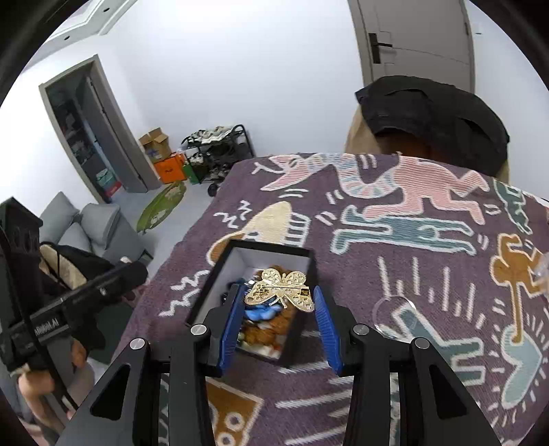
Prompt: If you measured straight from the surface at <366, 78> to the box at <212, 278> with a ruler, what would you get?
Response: 156 centimeters.

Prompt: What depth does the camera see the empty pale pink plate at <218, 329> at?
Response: No empty pale pink plate in view.

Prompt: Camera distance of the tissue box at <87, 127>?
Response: No tissue box visible.

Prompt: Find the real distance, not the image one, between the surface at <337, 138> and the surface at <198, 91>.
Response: 131 centimeters.

